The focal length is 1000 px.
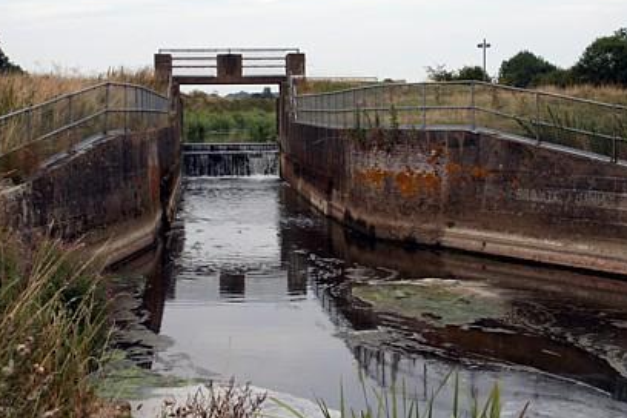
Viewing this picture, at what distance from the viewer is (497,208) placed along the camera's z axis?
62.3 ft

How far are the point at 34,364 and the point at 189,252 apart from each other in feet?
48.1

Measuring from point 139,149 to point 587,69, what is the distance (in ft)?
115

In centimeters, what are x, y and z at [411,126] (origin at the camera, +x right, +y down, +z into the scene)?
(208, -175, 2116)

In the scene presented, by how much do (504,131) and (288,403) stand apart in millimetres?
11280

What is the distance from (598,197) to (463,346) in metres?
6.04

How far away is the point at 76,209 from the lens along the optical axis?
52.7 feet

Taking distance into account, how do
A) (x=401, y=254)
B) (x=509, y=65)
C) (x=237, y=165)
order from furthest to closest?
(x=509, y=65), (x=237, y=165), (x=401, y=254)

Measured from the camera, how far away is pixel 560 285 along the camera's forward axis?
1604 cm

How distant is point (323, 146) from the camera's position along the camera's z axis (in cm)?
2725

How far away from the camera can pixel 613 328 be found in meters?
13.1

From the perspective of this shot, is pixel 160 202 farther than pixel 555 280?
Yes

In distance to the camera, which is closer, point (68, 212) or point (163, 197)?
point (68, 212)

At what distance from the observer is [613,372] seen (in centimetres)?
1109

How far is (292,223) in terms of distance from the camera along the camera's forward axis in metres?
25.4

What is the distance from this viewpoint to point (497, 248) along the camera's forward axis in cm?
1880

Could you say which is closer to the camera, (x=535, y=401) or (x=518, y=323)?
(x=535, y=401)

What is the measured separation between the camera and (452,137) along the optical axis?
20.0m

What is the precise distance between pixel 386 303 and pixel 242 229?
32.5 ft

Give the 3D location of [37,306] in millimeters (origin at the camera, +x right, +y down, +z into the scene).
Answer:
(-1857, 656, 6728)

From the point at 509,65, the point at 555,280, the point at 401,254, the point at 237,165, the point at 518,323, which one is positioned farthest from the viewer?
the point at 509,65

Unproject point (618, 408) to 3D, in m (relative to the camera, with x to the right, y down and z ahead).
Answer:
(3.02, 1.97, 9.86)

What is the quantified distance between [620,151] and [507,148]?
7.45ft
